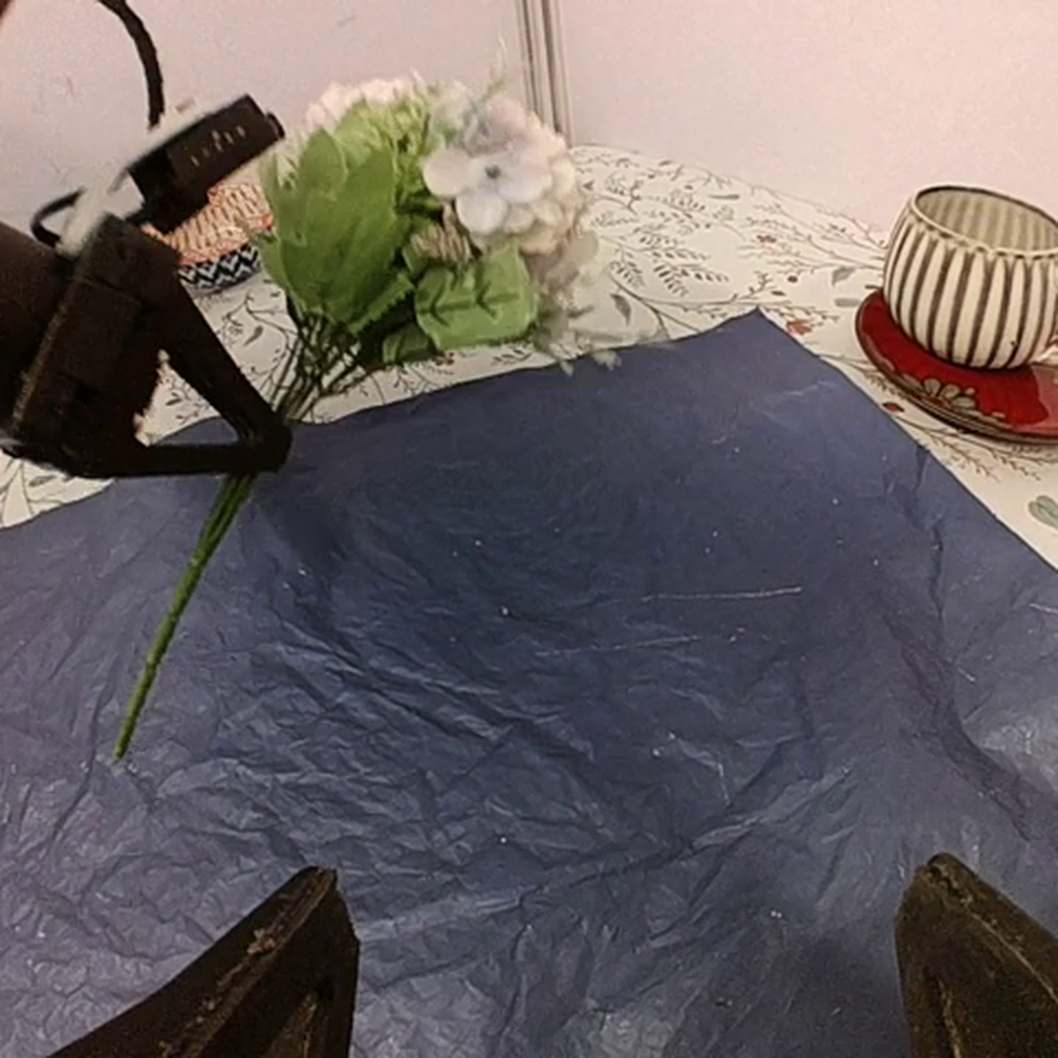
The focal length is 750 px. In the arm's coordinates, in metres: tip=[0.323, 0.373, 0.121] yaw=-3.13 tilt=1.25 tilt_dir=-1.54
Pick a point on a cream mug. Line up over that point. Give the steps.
Cream mug: at (981, 276)
Where the gripper would land: (652, 1023)
Gap right in the picture ≈ 0.168 m
Gap up in the picture ≈ 0.270 m
Picture right, in the arm's axes = (cos(yaw), sin(yaw)) = (cos(-3.13), sin(-3.13)) = (-1.000, -0.012)
Picture up, in the arm's axes = (-sin(yaw), cos(yaw)) = (0.012, -1.000)
Move = gap right × picture right + gap up × picture up = 0.168 × (-1.000, -0.012) + 0.270 × (0.012, -1.000) = (-0.165, -0.272) m
Target = tip + move = (0.323, 0.373) + (-0.165, -0.272) = (0.158, 0.101) m
Distance to move = √((-0.165)² + (-0.272)²) = 0.318 m
Lined up already (within 0.02 m)? 0.318 ≥ 0.02, so no
